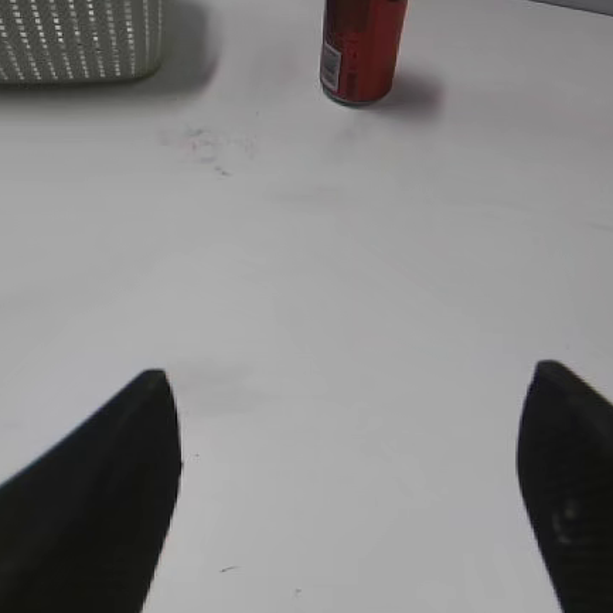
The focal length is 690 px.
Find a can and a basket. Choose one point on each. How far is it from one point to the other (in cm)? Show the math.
Can: pixel (361, 29), depth ≈ 45.7 cm
Basket: pixel (40, 23), depth ≈ 43.4 cm
Offset in the image plane ≈ 19.9 cm
Depth offset = 45.7 − 43.4 = 2.3 cm
Total distance = √(offset in the image plane² + depth offset²) = √(19.9² + 2.3²) = 20.0 cm
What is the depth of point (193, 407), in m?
0.345
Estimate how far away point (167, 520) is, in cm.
11.2
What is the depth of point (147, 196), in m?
0.431
